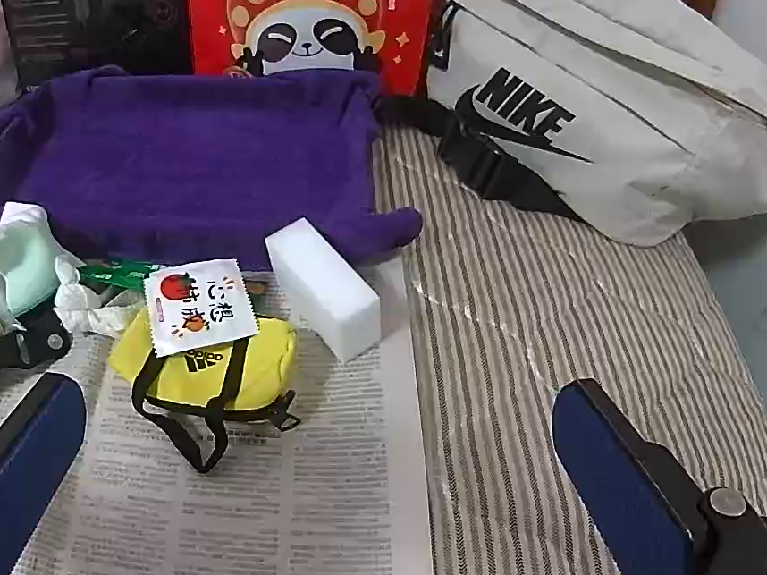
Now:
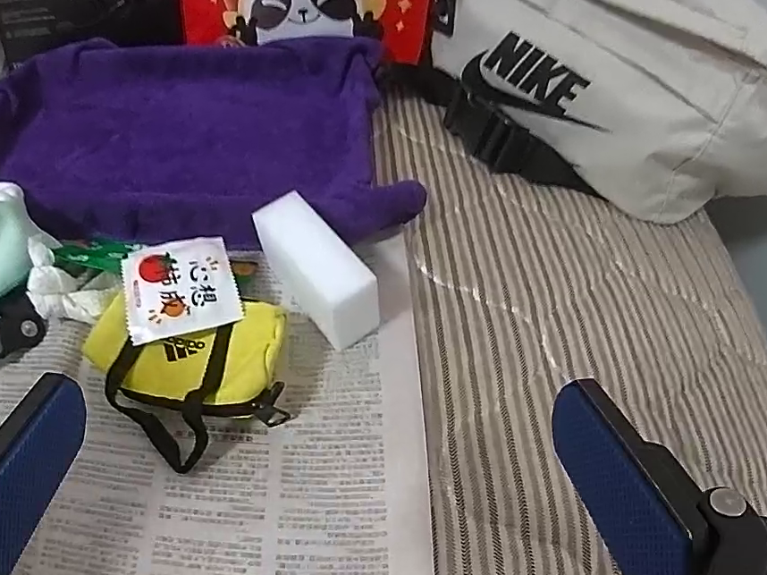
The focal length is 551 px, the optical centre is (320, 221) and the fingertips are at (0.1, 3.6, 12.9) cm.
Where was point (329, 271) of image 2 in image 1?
[334, 290]
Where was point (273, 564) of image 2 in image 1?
[288, 554]
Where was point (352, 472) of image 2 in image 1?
[358, 471]
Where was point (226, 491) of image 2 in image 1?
[244, 488]
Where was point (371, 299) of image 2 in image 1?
[374, 316]
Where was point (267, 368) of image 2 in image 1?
[281, 378]
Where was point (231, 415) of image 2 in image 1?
[248, 420]
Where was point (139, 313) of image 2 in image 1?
[162, 328]
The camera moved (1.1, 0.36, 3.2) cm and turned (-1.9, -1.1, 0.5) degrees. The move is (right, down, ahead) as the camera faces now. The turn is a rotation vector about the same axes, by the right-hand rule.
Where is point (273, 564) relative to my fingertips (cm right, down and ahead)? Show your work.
Match in image 1: (288, 554)
Lens distortion: significant, but it mostly cancels in the depth
Without the rotation = (288, 554) rotated by (1.9, 1.1, -0.5) degrees = (302, 529)
Shift in y = 529 - 564 = -35 px
Pixels from centre = 529 - 221 = 308 px
Depth = (focal length · move down - pixels from centre · move ahead) / shift = (551 · 0.36 - 308 · 3.2) / (-35) = (198.36 - 985.6) / (-35) = -787.24 / (-35) = 22.5 cm
Right of the camera ≈ -2.3 cm
Down from the camera ≈ 16.3 cm
Offset = (right, down, depth) - fingertips = (-2.3, 16.3, 22.5) - (0.1, 3.6, 12.9) = (-2.4, 12.7, 9.6) cm
Between the fingers? no
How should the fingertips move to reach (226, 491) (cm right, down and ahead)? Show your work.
Match in image 1: (244, 488)
Lens distortion: significant, but it mostly cancels in the depth
Without the rotation = (244, 488) rotated by (1.9, 1.1, -0.5) degrees = (258, 466)
Shift in x = 258 - 226 = 32 px
Pixels from centre = 258 - 320 = -62 px
Depth = (focal length · move right - pixels from centre · move ahead) / shift = (551 · 1.1 - (-62) · 3.2) / 32 = (606.1 - (-198.4)) / 32 = 804.5 / 32 = 25.1 cm
Right of the camera ≈ -4.7 cm
Down from the camera ≈ 13.6 cm
Offset = (right, down, depth) - fingertips = (-4.7, 13.6, 25.1) - (0.1, 3.6, 12.9) = (-4.8, 10.0, 12.2) cm
Between the fingers? no
